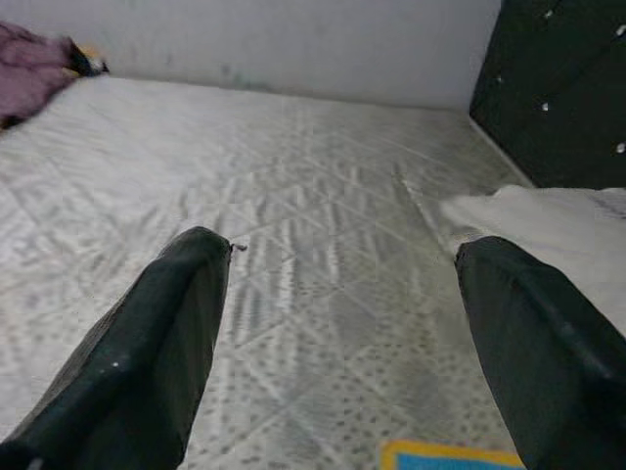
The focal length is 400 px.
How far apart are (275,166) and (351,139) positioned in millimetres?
287

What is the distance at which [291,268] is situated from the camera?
645 mm

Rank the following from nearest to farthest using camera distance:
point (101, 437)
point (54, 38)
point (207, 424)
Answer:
point (101, 437)
point (207, 424)
point (54, 38)

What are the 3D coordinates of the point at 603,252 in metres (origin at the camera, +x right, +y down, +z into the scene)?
(0.360, 0.025, 0.494)

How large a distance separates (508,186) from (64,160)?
899 millimetres

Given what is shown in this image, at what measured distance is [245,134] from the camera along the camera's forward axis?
1.054 meters

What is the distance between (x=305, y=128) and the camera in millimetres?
1130

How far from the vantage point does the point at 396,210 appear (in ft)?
2.718

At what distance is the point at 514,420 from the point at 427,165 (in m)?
0.992

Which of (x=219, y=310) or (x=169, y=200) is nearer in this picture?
(x=219, y=310)

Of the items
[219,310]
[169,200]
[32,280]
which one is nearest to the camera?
[219,310]

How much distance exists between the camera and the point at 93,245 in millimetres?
641

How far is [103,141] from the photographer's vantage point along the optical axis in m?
0.945

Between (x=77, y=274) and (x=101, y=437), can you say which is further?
(x=77, y=274)

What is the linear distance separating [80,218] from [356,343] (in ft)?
1.706

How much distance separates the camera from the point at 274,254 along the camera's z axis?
2.200 ft

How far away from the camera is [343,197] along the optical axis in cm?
84.8

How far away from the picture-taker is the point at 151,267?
0.074m

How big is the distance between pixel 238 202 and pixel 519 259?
2.401ft

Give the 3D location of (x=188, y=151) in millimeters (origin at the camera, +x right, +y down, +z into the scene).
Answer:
(-293, -189, 941)

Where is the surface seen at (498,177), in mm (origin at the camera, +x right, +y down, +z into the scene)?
(467, -135, 1004)

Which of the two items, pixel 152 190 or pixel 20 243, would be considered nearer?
pixel 20 243

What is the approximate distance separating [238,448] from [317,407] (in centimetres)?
9.7
